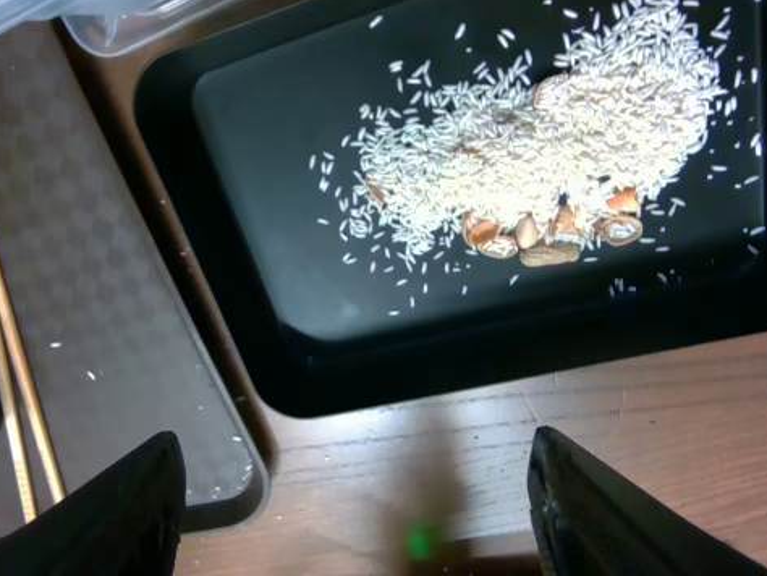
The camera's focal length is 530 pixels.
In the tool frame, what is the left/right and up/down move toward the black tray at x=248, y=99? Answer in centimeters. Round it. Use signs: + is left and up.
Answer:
5, 5
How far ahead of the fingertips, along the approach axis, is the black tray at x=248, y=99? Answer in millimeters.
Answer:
195
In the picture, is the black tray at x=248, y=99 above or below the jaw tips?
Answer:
above
